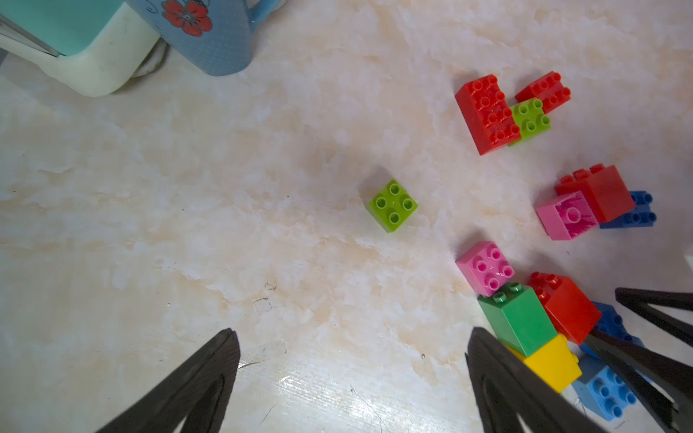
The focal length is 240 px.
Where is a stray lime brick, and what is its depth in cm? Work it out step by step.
Position in the image: (391, 206)
Edges: (377, 221), (406, 192)
Apparent size = sqrt((406 - 377)^2 + (221 - 192)^2) = 41 px
Physical size: about 3.4 cm
Depth = focal length * physical size / apparent size = 240 * 3.4 / 41 = 19.9 cm
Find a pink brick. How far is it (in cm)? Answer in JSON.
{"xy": [566, 215], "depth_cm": 21.3}
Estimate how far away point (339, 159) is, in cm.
22.6
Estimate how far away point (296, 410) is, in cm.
19.5
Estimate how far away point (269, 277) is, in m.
0.21
